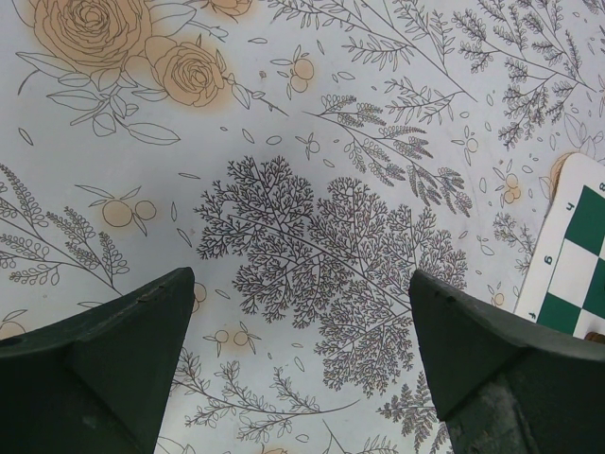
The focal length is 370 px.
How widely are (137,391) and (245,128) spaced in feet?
0.37

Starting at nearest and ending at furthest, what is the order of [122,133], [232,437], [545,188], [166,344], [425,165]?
[166,344] → [122,133] → [232,437] → [425,165] → [545,188]

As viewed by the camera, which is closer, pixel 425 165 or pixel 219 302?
pixel 219 302

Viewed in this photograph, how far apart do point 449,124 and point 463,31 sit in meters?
0.05

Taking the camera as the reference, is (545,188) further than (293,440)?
Yes

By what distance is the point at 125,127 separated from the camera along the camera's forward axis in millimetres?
151

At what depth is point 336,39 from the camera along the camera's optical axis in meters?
0.18

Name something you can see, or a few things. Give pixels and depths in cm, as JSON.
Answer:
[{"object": "flowered bench", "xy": [312, 124], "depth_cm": 17.7}]

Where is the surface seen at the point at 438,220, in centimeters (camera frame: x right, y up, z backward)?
(7.5, 0.5, -20.5)

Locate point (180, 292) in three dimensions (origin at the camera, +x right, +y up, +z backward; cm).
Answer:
(-4.5, -2.3, -13.5)

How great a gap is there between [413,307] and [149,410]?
9.7 centimetres

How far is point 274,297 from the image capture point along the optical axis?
176 mm

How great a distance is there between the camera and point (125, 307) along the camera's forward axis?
0.10 meters

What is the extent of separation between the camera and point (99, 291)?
0.15m

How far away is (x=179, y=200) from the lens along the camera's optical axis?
0.16m

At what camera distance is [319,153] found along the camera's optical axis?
179mm

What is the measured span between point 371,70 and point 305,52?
0.04m

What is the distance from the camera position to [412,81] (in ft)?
0.64
